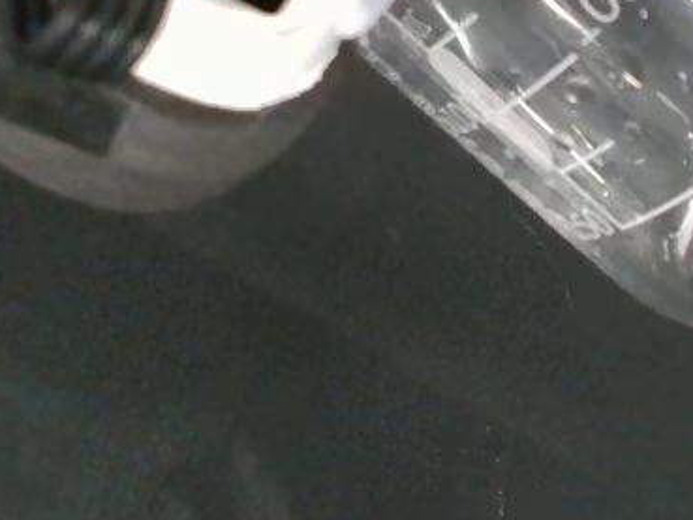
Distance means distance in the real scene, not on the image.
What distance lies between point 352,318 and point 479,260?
3.5 cm

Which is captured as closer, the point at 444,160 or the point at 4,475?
the point at 4,475

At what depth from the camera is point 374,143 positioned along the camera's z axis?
0.918 feet

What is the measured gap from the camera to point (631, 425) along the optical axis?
0.942ft

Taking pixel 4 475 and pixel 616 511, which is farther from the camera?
pixel 616 511

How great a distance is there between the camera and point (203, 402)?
0.268 metres

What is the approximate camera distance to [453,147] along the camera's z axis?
0.928 ft

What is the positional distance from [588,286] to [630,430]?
0.125 feet

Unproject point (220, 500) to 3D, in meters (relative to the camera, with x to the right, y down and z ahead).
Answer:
(-0.028, 0.055, 0.267)

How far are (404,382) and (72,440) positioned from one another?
7.6 centimetres

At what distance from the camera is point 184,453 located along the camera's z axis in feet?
0.874

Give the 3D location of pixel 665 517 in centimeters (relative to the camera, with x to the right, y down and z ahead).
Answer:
(8.0, 6.5, 28.7)

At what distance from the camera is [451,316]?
280 millimetres

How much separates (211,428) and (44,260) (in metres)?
0.053

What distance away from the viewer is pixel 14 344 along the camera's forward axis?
0.857 ft

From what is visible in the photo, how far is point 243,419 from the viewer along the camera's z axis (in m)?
0.269

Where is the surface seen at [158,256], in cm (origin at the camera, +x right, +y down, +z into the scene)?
(-4.3, -0.1, 26.8)

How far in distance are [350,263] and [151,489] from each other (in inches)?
2.68

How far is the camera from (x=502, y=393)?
28.1 cm
